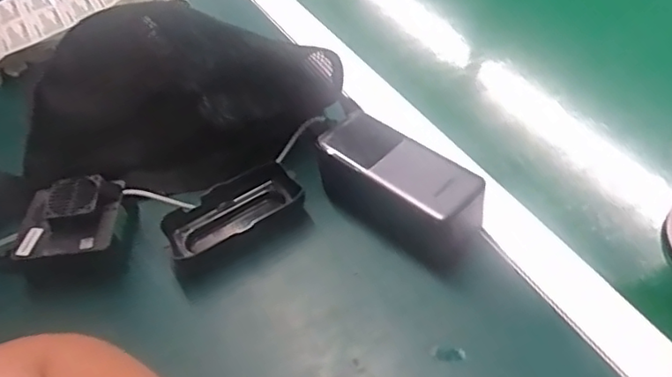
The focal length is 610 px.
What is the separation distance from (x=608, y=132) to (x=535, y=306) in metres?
2.01

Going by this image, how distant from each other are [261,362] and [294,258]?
0.09 m

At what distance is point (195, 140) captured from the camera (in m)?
0.53

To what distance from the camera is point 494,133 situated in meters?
1.22

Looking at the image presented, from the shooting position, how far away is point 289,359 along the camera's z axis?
40.7 centimetres

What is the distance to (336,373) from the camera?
393mm

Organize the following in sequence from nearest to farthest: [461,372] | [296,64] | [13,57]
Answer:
[461,372] → [296,64] → [13,57]

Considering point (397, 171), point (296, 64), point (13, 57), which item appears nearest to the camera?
point (397, 171)

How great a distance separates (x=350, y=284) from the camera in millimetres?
441

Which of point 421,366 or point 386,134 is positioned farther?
point 386,134

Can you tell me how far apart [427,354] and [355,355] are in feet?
0.15

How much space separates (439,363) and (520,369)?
5.0 cm

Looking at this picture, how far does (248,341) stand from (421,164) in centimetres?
17.5

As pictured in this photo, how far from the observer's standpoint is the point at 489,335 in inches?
15.57

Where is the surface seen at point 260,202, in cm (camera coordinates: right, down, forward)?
(-6.1, 1.1, 49.3)

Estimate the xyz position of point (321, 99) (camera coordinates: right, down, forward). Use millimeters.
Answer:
(-12, -75, 509)

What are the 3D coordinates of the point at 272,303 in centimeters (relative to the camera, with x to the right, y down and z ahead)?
(-4.6, 8.4, 44.5)

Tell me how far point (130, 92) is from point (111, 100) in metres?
0.02

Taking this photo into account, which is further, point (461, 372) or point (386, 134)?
point (386, 134)

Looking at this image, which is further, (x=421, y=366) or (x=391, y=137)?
(x=391, y=137)

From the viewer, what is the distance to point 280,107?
52.1 cm

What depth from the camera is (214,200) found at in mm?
485

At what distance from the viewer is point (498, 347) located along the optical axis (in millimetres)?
389
